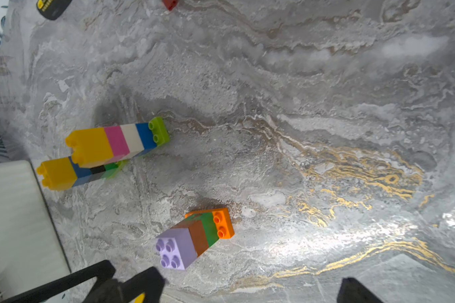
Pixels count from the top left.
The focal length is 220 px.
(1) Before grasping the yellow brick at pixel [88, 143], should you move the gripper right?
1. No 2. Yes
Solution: 1
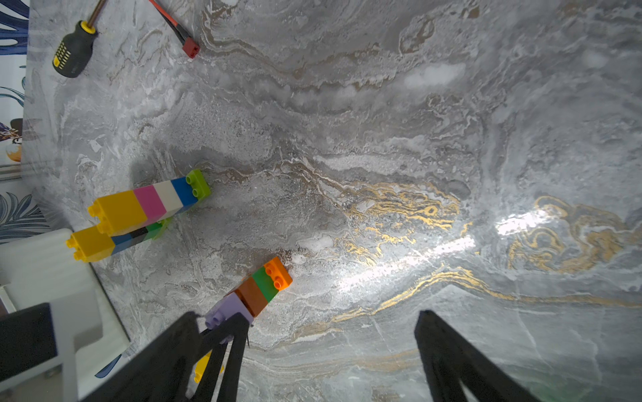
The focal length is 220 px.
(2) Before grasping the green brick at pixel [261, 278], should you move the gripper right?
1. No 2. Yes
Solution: 1
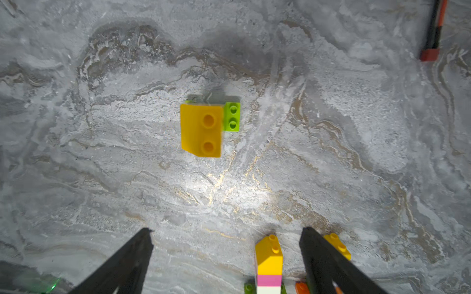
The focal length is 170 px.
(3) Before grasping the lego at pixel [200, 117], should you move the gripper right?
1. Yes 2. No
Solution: 2
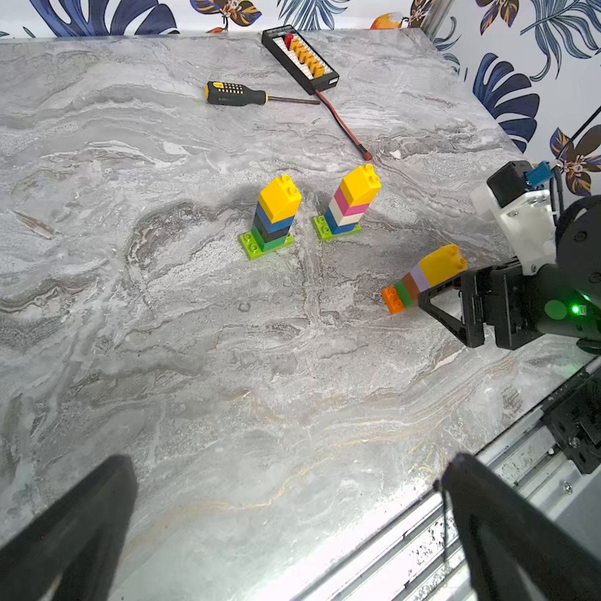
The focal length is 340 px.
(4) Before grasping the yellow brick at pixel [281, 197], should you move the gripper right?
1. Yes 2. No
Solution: 2
